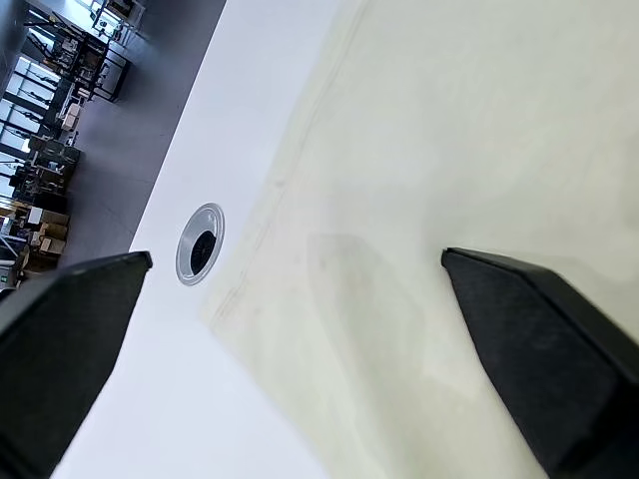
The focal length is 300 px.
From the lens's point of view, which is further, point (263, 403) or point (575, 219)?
point (263, 403)

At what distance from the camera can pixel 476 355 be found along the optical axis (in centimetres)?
9.0

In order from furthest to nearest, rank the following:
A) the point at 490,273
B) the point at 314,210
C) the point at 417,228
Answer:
the point at 314,210, the point at 417,228, the point at 490,273

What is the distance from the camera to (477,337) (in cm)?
7.9

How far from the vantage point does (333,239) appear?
0.14 meters

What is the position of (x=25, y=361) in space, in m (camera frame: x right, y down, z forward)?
(-0.051, 0.019, 0.052)

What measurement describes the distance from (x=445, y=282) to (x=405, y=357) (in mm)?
29

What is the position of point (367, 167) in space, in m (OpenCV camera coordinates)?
(0.023, -0.040, 0.142)

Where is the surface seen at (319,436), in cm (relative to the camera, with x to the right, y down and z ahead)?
(0.1, 7.2, 11.9)

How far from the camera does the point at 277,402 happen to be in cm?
14.1

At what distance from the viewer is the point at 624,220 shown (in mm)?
79

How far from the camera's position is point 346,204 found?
145mm

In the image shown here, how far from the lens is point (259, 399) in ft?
0.49

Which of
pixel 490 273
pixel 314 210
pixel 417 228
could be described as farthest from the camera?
pixel 314 210

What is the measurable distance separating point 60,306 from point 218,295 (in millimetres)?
158

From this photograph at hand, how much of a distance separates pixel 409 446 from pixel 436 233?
7.1 centimetres

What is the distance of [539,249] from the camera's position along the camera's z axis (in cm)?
8.8

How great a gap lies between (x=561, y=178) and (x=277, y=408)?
0.463ft

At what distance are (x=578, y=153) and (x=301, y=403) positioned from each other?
0.13 metres

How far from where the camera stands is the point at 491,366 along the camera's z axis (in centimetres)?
7.6

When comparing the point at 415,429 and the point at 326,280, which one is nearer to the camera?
the point at 415,429

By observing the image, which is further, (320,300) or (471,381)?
(320,300)

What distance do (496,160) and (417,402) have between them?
0.279 ft
